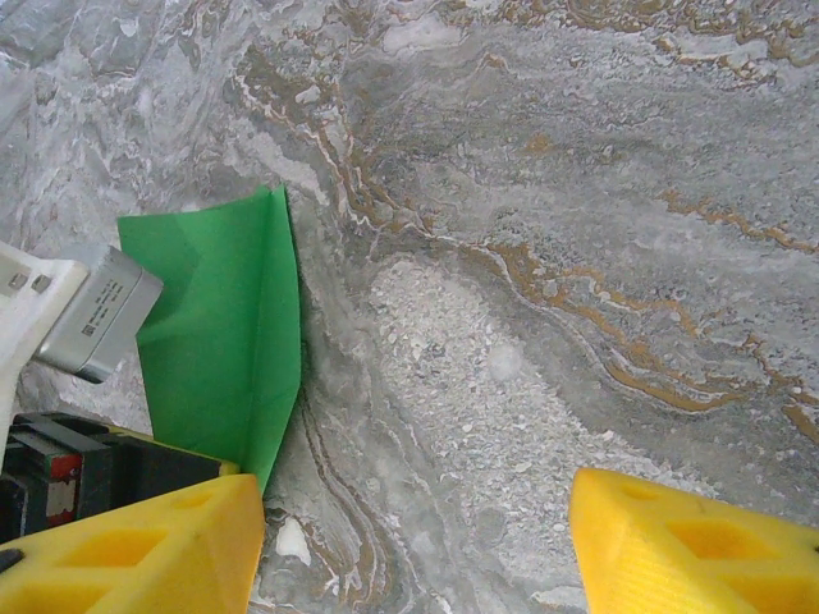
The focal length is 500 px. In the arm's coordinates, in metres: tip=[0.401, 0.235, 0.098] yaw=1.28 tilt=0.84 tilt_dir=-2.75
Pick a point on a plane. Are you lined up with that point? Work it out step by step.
Plane: pixel (224, 333)
Going straight down, the gripper lands at: (559, 454)
Error right in the picture: about -0.146 m
Error up in the picture: about 0.049 m
Picture right, in the arm's axes = (cos(yaw), sin(yaw)) = (cos(1.28), sin(1.28)) = (0.287, 0.958)
Picture up, in the arm's axes = (-sin(yaw), cos(yaw)) = (-0.958, 0.287)
Move = error right * picture right + error up * picture up = -0.146 * (0.287, 0.958) + 0.049 * (-0.958, 0.287) = (-0.089, -0.126) m
Goal = tip + move = (0.401, 0.235) + (-0.089, -0.126) = (0.312, 0.109) m
Distance to move = sqrt((-0.089)^2 + (-0.126)^2) = 0.154 m
Lined up (within 0.02 m)? 0.154 >= 0.02, so no
